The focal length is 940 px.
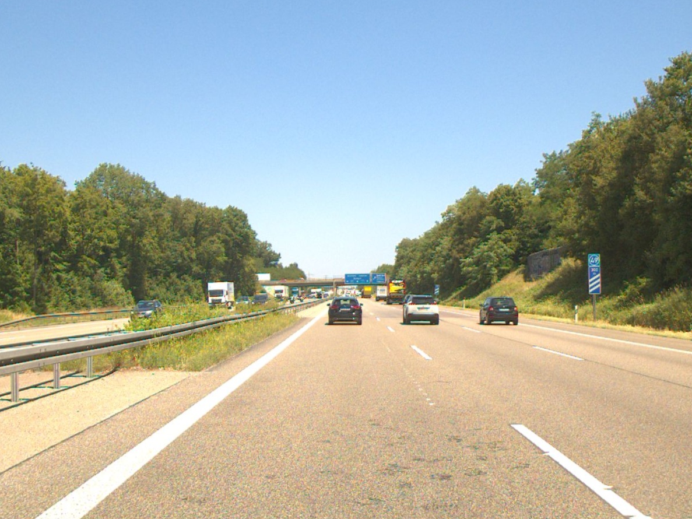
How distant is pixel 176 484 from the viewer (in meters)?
7.53

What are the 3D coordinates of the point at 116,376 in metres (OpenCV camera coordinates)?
(-4.28, 2.09, 17.67)

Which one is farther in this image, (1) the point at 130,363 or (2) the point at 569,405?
(1) the point at 130,363

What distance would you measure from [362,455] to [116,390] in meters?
7.02

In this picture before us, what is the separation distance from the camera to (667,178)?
5206cm

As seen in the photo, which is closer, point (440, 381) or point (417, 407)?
point (417, 407)

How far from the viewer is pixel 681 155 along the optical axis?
5196 centimetres

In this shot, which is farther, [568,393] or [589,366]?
[589,366]

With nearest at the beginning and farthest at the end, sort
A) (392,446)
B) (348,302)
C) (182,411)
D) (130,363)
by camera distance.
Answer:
(392,446), (182,411), (130,363), (348,302)

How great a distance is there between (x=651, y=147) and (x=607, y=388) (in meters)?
48.2

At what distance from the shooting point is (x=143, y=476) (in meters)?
7.81

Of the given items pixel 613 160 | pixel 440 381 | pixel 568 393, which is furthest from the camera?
pixel 613 160

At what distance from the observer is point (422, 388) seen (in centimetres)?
1570

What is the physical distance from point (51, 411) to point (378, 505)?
22.7ft

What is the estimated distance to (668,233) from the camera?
165ft

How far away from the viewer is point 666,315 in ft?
141

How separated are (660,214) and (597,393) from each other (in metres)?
42.8

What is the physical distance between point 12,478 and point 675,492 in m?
5.34

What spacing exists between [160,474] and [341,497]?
1.74 metres

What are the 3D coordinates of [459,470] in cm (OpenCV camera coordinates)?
(99, 176, 819)

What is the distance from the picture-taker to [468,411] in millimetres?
12399

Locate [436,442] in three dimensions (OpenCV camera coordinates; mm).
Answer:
(945, 1828, 9799)

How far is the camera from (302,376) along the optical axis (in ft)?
58.3
